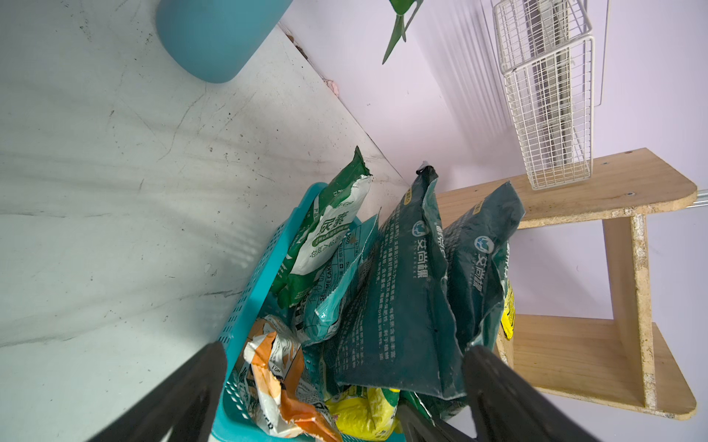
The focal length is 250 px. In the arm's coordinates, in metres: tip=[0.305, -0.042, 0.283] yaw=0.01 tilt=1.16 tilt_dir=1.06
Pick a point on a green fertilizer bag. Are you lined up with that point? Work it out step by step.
Green fertilizer bag: pixel (333, 210)
Going straight down, the gripper lands at: (151, 351)
Offset right in the picture ≈ 0.066 m
Offset up in the picture ≈ 0.112 m
Picture right, in the arm's axes = (cos(yaw), sin(yaw)) = (cos(0.01), sin(0.01)) = (1.000, 0.010)
Picture up, in the arm's axes = (-sin(yaw), cos(yaw)) = (-0.010, 1.000)
Move = offset right × picture right + offset up × picture up = 0.066 × (1.000, 0.010) + 0.112 × (-0.010, 1.000) = (0.065, 0.113) m
Target = tip + move = (0.305, -0.042) + (0.065, 0.113) = (0.370, 0.071) m
Distance to move = √(0.065² + 0.113²) = 0.130 m
Lined up (within 0.02 m)? 0.130 ≥ 0.02, so no
